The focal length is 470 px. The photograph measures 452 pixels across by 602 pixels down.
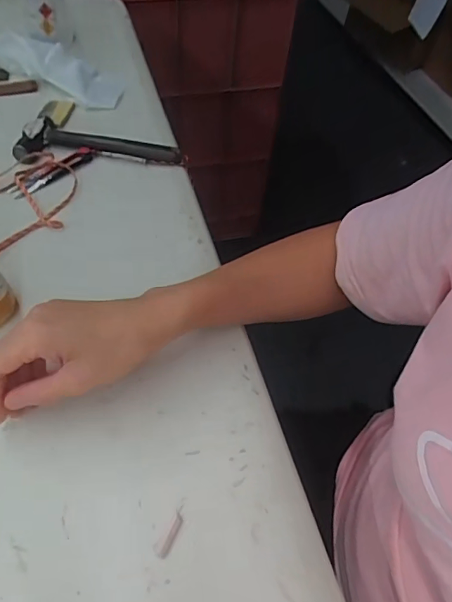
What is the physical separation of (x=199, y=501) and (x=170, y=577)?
0.169ft

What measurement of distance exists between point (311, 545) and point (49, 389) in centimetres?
21.3

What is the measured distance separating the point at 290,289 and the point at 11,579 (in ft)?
0.967

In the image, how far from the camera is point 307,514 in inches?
12.80

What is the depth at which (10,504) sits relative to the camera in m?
0.320

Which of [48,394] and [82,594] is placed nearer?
[82,594]

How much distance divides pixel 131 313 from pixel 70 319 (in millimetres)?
44

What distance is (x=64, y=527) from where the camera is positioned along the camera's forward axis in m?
0.316

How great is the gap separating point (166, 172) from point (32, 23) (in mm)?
376

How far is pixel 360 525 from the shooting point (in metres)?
0.407

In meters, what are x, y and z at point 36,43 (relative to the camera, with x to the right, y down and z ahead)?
(-0.265, -0.357, 0.656)

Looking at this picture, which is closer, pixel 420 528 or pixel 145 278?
pixel 420 528

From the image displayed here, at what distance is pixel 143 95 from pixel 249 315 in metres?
0.387

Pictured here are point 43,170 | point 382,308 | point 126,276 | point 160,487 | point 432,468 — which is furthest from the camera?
point 43,170

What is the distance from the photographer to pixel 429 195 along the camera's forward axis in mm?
321

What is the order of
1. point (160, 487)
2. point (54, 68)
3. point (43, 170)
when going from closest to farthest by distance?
point (160, 487), point (43, 170), point (54, 68)

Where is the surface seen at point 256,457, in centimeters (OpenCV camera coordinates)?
(2.3, 11.9, 34.8)

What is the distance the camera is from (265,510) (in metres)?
0.327

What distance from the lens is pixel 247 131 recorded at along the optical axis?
51.39 inches

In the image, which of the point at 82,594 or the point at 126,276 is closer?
the point at 82,594

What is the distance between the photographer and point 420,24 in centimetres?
183.2

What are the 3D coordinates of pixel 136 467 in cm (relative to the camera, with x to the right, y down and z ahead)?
(-6.7, 12.4, 34.0)

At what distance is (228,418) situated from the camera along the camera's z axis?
36.9 centimetres
